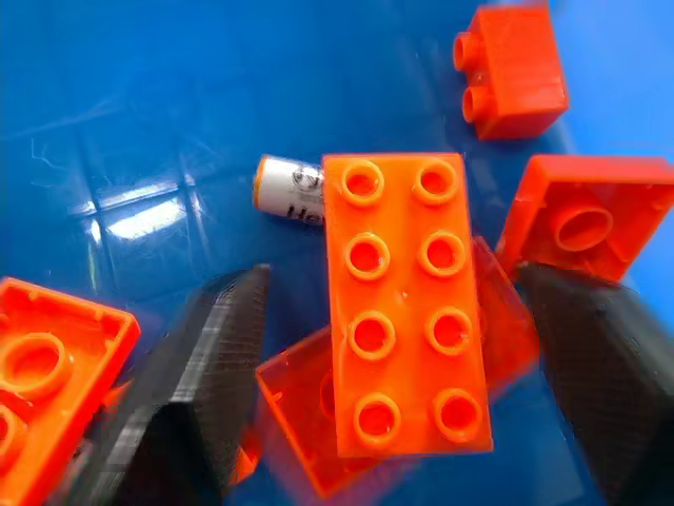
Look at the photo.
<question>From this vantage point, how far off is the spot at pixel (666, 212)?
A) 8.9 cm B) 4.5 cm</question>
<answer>A</answer>
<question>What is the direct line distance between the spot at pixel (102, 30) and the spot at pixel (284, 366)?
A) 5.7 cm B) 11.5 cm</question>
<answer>B</answer>
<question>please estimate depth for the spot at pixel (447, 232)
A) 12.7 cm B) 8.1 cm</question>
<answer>B</answer>
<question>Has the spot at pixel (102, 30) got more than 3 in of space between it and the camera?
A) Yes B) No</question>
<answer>A</answer>
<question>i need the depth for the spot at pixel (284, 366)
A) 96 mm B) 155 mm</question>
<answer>A</answer>
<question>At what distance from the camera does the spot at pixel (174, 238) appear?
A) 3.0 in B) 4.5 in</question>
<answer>B</answer>
